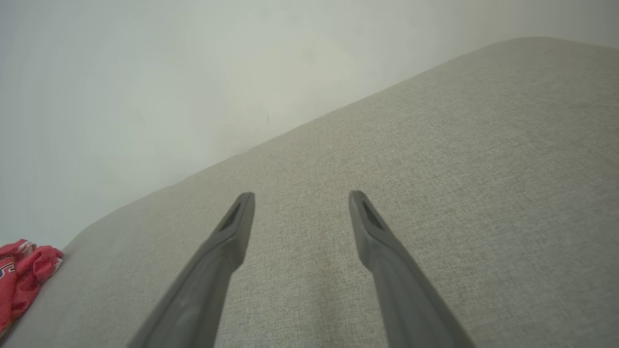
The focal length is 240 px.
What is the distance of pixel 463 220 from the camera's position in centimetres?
16.6

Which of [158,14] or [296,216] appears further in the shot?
[158,14]

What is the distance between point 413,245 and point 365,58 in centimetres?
47.8

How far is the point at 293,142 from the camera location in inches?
14.62

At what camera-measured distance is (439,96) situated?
0.294 meters

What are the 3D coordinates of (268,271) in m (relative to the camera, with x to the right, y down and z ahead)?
(-0.036, 0.069, 0.204)

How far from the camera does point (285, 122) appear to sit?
1.936ft

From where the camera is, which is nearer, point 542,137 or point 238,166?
point 542,137

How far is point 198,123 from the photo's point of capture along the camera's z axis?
0.584m

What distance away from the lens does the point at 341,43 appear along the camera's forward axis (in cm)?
49.5

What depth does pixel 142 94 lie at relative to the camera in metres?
0.541

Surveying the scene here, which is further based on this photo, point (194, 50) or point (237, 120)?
point (237, 120)

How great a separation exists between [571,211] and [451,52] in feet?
1.656

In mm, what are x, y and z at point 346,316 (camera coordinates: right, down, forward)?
(24, 82, 156)

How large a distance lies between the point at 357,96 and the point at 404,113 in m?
0.293

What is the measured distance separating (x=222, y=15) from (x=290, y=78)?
17.4 centimetres

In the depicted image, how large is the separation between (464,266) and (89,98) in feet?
2.559

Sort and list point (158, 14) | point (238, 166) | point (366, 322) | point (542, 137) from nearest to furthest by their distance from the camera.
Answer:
1. point (366, 322)
2. point (542, 137)
3. point (238, 166)
4. point (158, 14)

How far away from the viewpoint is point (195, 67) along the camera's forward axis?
20.17 inches

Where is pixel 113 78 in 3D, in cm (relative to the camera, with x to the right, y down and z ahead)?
(-44.3, -25.6, 51.7)

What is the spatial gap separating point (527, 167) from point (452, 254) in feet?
0.306

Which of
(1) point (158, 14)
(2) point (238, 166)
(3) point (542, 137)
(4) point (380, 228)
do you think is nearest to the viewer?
(4) point (380, 228)

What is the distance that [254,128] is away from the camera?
596mm
